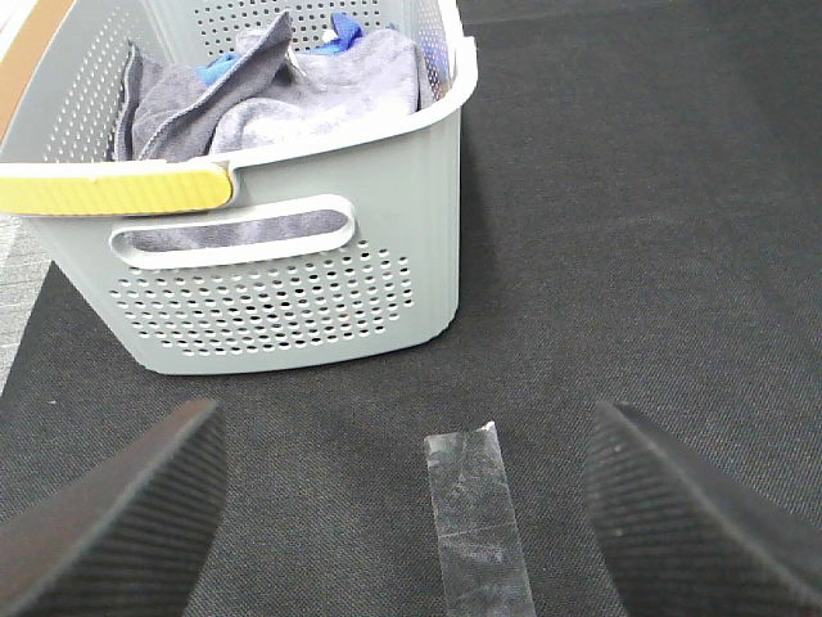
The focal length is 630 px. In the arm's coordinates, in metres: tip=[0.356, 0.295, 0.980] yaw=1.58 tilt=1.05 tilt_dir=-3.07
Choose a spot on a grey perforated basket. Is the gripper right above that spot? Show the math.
Grey perforated basket: pixel (284, 284)
Where the gripper would land: below the picture
Offset right in the picture ≈ -0.083 m
Offset up in the picture ≈ 0.174 m
Picture right, in the arm's axes = (cos(yaw), sin(yaw)) = (cos(1.58), sin(1.58)) = (-0.009, 1.000)
Picture up, in the arm's axes = (-sin(yaw), cos(yaw)) = (-1.000, -0.009)
Move = offset right × picture right + offset up × picture up = -0.083 × (-0.009, 1.000) + 0.174 × (-1.000, -0.009) = (-0.173, -0.085) m
Target = tip + move = (0.356, 0.295) + (-0.173, -0.085) = (0.183, 0.210) m
Length of the move = √((-0.173)² + (-0.085)²) = 0.193 m
Lined up (within 0.02 m)? 0.193 ≥ 0.02, so no
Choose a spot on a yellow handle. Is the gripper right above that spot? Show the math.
Yellow handle: pixel (117, 192)
Where the gripper would land: below the picture
Offset right in the picture ≈ -0.137 m
Offset up in the picture ≈ 0.160 m
Picture right, in the arm's axes = (cos(yaw), sin(yaw)) = (cos(1.58), sin(1.58)) = (-0.009, 1.000)
Picture up, in the arm's axes = (-sin(yaw), cos(yaw)) = (-1.000, -0.009)
Move = offset right × picture right + offset up × picture up = -0.137 × (-0.009, 1.000) + 0.160 × (-1.000, -0.009) = (-0.159, -0.138) m
Target = tip + move = (0.356, 0.295) + (-0.159, -0.138) = (0.197, 0.157) m
Length of the move = √((-0.159)² + (-0.138)²) = 0.211 m
Lined up (within 0.02 m)? 0.211 ≥ 0.02, so no
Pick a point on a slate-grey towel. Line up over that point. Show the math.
Slate-grey towel: pixel (310, 97)
Where the gripper would land: below the picture
Offset right in the picture ≈ -0.090 m
Offset up in the picture ≈ 0.368 m
Picture right, in the arm's axes = (cos(yaw), sin(yaw)) = (cos(1.58), sin(1.58)) = (-0.009, 1.000)
Picture up, in the arm's axes = (-sin(yaw), cos(yaw)) = (-1.000, -0.009)
Move = offset right × picture right + offset up × picture up = -0.090 × (-0.009, 1.000) + 0.368 × (-1.000, -0.009) = (-0.367, -0.093) m
Target = tip + move = (0.356, 0.295) + (-0.367, -0.093) = (-0.011, 0.202) m
Length of the move = √((-0.367)² + (-0.093)²) = 0.379 m
Lined up before moving (within 0.02 m)? 0.379 ≥ 0.02, so no
